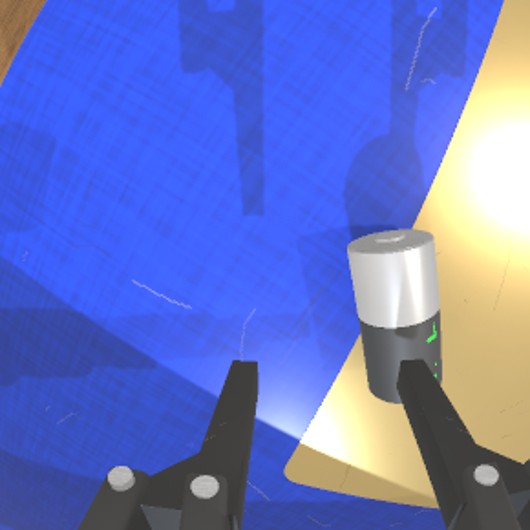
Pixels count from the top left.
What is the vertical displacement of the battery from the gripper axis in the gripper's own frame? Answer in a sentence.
Shift 16 mm up to line up.
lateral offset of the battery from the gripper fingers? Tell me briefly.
19 mm right, roughly.
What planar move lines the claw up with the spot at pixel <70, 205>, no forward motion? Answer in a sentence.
Jog 88 mm left and 42 mm up.
